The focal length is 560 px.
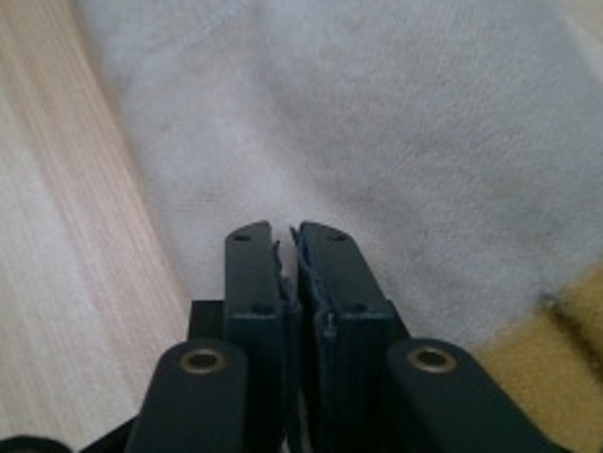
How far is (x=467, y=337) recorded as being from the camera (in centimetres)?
9.0

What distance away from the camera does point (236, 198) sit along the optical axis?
0.373 ft

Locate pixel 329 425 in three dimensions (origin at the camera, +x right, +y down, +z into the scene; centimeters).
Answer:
(0.3, 2.6, 7.3)

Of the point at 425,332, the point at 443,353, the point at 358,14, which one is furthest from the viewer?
the point at 358,14

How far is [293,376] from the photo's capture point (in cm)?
7.9

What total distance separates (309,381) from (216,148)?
0.197 feet

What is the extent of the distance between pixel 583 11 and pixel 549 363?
0.087 meters

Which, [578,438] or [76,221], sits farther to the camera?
[76,221]

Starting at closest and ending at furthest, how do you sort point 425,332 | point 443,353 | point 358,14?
point 443,353 → point 425,332 → point 358,14

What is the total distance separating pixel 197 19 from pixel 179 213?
0.044 m

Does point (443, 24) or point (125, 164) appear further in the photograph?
point (125, 164)

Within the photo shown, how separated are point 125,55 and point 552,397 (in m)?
0.109

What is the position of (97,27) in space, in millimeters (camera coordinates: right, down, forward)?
(-50, -48, 131)

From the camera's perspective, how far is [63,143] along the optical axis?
0.135 metres

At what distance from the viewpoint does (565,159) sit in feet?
0.333

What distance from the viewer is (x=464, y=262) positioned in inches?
3.58

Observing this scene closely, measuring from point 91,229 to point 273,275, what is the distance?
6.5 centimetres

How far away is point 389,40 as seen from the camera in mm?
111

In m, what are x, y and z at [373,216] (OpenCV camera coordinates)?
(0.012, -0.002, 0.096)

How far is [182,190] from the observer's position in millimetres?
121

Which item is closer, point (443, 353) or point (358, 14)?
point (443, 353)

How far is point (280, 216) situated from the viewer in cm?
10.0
